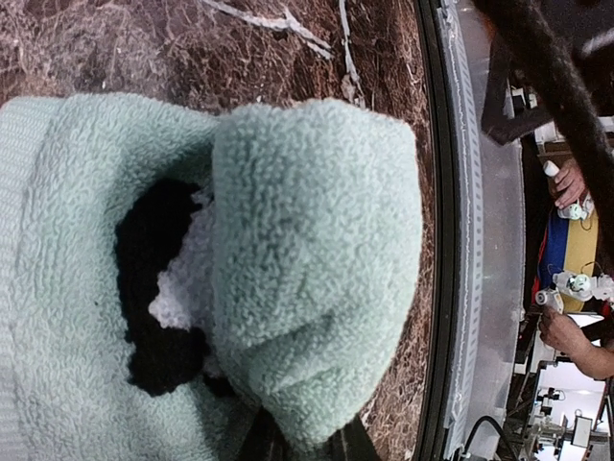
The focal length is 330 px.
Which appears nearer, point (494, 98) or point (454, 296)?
point (494, 98)

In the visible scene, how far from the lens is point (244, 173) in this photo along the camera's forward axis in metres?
0.064

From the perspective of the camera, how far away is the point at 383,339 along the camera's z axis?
0.074m

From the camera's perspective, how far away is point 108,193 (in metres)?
0.066

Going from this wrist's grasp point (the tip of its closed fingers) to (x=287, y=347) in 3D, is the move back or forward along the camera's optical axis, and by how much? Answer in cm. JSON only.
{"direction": "back", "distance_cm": 2.4}

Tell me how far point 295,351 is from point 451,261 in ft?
0.673

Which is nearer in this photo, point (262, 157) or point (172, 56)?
point (262, 157)

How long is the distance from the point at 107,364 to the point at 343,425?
5.9 centimetres

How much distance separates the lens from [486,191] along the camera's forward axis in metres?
0.313

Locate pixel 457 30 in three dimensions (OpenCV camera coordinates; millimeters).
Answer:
(176, -224, 290)

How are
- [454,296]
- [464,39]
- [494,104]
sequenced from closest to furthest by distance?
[494,104], [454,296], [464,39]

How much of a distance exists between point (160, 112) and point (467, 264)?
264 mm

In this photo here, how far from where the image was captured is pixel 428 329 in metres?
0.205

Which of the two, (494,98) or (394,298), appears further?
(494,98)

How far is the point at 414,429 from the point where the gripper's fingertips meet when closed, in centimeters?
16.5

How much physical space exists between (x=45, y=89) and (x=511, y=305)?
0.591 m

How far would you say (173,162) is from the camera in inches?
2.91

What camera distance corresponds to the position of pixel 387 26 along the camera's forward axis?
17.8 cm

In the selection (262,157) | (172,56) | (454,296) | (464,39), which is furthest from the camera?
(464,39)

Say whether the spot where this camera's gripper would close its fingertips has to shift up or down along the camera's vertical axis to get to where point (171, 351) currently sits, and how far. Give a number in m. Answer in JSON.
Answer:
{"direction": "up", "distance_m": 0.023}

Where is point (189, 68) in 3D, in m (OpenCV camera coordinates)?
(-0.034, -0.050, 0.089)

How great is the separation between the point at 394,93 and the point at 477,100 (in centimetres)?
21.0

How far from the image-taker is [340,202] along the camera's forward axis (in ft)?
0.211

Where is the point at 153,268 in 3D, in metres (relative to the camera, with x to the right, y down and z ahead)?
(-0.036, 0.009, 0.075)

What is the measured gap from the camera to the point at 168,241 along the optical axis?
7.8 centimetres

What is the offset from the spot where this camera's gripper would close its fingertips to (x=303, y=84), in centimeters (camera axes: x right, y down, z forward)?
(-0.1, -11.3, 3.1)
